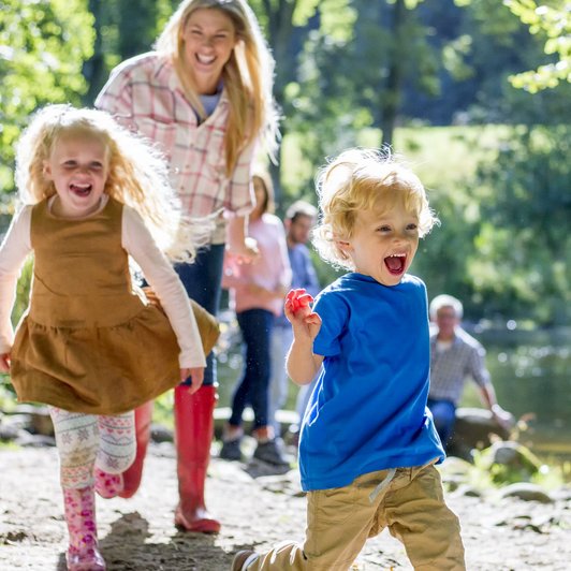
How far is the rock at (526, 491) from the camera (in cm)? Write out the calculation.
Opposite edges: (500, 491), (553, 498)
Actual size ~ 29.3 cm
Apparent size = sqrt((553 - 500)**2 + (498 - 491)**2) = 53 px
Focal length ~ 2290 px
Distance from the camera = focal length * actual size / apparent size = 2290 * 29.3 / 53 = 1266.0 cm
